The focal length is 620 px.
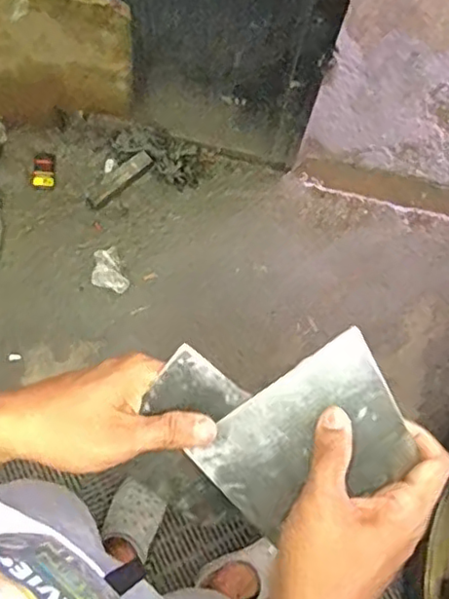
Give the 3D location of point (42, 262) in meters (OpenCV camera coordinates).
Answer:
(-0.479, -0.098, 1.588)

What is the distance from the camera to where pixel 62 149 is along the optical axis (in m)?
1.64

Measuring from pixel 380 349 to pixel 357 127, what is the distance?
61.2 cm

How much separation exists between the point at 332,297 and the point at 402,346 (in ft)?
0.68

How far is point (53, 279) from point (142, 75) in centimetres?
56.5

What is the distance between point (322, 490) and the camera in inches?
15.42

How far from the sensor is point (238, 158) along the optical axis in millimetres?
1655

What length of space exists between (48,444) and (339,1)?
0.93 meters

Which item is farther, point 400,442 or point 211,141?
point 211,141

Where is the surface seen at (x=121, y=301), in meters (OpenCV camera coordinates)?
(-0.267, 0.004, 1.578)

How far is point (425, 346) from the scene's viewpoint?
1561 millimetres

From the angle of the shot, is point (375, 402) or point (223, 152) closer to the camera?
point (375, 402)

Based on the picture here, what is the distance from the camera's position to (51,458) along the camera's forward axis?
15.27 inches

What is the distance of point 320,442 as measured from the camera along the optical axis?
413 mm

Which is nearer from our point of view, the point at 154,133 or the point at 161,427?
the point at 161,427

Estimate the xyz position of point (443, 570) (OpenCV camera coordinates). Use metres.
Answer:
(0.432, 0.534, 1.287)

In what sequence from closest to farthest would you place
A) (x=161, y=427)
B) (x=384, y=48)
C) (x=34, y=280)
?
(x=161, y=427), (x=34, y=280), (x=384, y=48)

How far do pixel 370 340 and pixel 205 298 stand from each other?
42.6 centimetres

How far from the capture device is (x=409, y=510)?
39.3 centimetres

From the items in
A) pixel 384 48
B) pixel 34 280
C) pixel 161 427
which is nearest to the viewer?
pixel 161 427

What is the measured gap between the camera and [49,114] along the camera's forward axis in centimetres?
161.1

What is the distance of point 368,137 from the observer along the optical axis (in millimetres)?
1694

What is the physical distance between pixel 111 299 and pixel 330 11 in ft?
2.84
